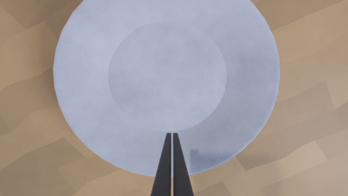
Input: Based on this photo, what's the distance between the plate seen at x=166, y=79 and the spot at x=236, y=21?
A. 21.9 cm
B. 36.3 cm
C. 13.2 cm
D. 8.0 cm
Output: D. 8.0 cm
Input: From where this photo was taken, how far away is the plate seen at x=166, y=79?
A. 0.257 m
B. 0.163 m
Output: A. 0.257 m
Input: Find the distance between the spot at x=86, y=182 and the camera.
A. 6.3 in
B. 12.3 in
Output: B. 12.3 in
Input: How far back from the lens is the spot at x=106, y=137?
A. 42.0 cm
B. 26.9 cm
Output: B. 26.9 cm
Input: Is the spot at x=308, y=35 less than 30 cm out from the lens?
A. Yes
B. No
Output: A. Yes
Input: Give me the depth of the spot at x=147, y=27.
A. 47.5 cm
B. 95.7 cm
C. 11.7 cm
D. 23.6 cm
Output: D. 23.6 cm
